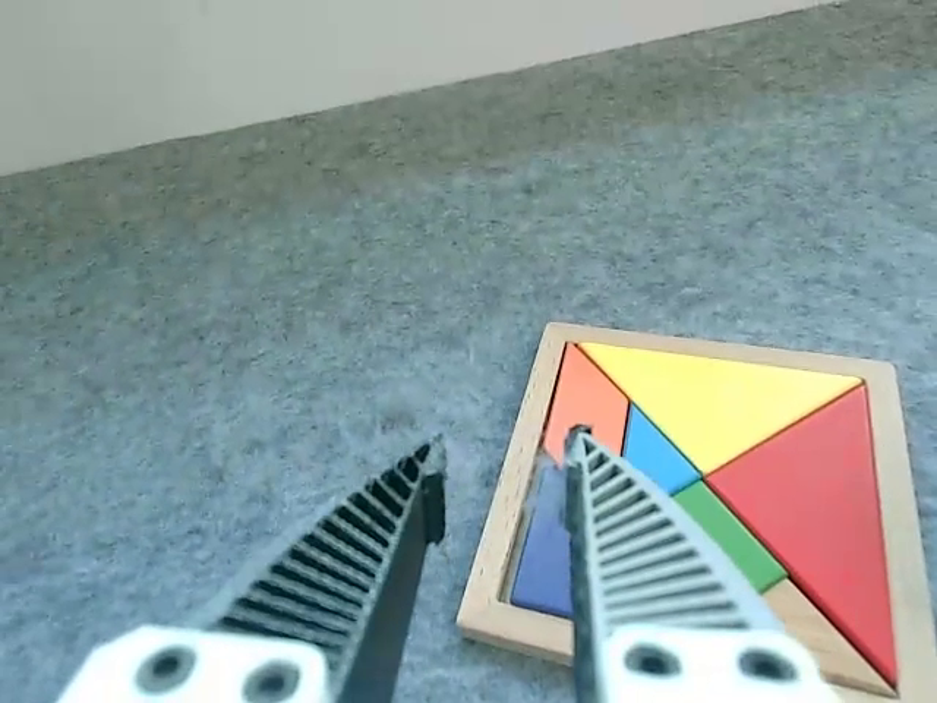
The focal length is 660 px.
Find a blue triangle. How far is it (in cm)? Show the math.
Pixel: (652, 454)
Endpoints: (627, 428), (683, 487)
Span in the image = sqrt((683 - 627)^2 + (487 - 428)^2) = 81 px
True span: about 2.6 cm
Depth = focal length * true span / span in the image = 660 * 2.6 / 81 = 21.2 cm
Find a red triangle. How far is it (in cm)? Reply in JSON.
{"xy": [805, 489], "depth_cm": 19.9}
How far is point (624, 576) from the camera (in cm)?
8.9
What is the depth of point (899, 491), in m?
0.196
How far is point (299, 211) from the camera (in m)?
0.351
